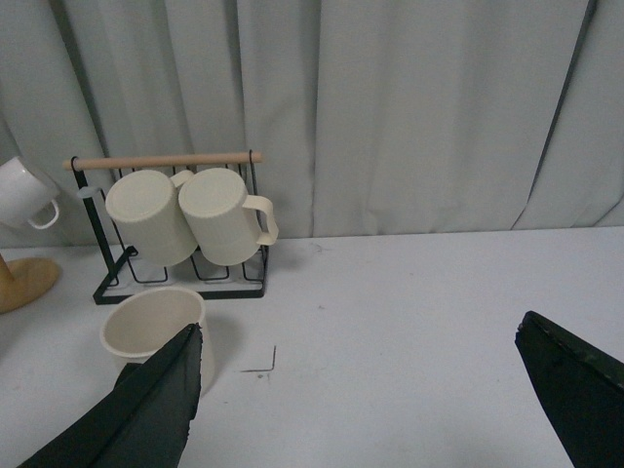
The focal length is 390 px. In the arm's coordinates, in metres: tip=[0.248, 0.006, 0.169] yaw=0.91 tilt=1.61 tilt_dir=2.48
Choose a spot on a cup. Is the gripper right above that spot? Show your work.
Cup: at (151, 327)
Spot straight below the gripper: below the picture
Offset right in the picture ≈ -0.184 m
Offset up in the picture ≈ 0.236 m
Picture right, in the arm's axes = (cos(yaw), sin(yaw)) = (cos(0.91), sin(0.91)) = (0.614, 0.790)
Picture up, in the arm's axes = (-sin(yaw), cos(yaw)) = (-0.790, 0.614)
Move = offset right · picture right + offset up · picture up = -0.184 · (0.614, 0.790) + 0.236 · (-0.790, 0.614) = (-0.299, 0.000) m
Target = tip + move = (0.248, 0.006) + (-0.299, 0.000) = (-0.051, 0.006) m
Distance to move = √((-0.299)² + 0.000²) = 0.299 m
Lined up (within 0.02 m)? 0.299 ≥ 0.02, so no
